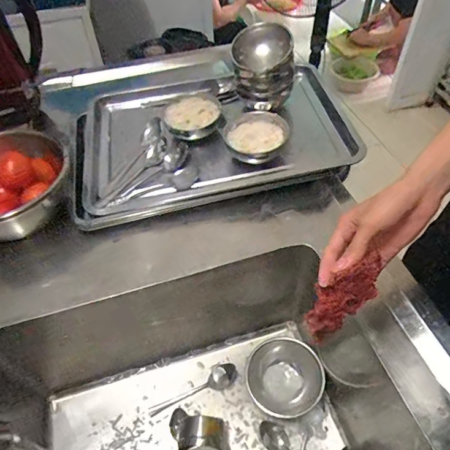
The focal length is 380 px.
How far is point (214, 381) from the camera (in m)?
0.702
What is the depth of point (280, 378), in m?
0.666
